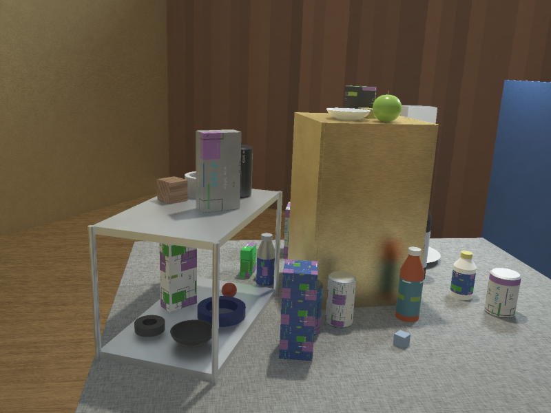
sensor-to-can near column 340, row 299 distance - 1.2 metres.
the bottle near column 265, row 262/pixel column 182, row 323 farther from lens - The bottle near column 265, row 262.
measured distance the can near column 340, row 299 to pixel column 493, row 349 - 0.4 metres.
distance from camera to pixel column 163, row 272 - 1.3 metres.
pixel column 385, row 219/pixel column 168, row 367 farther from lens - Pixel column 385, row 219.
measured depth of pixel column 112, row 232 - 1.0 metres.
